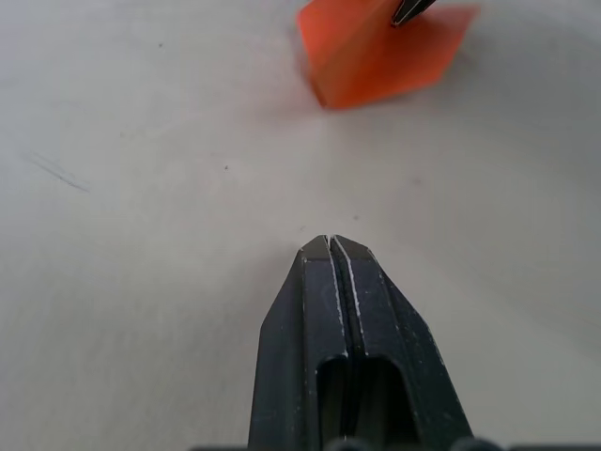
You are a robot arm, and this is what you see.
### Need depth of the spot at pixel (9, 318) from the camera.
9.9 cm

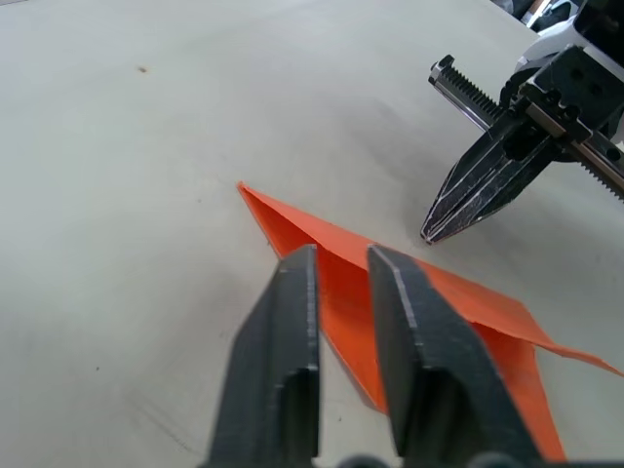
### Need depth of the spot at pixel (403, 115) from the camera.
26.2 cm

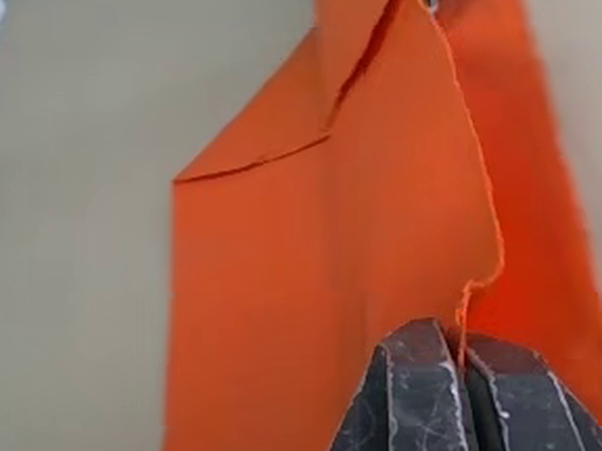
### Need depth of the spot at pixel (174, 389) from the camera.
13.8 cm

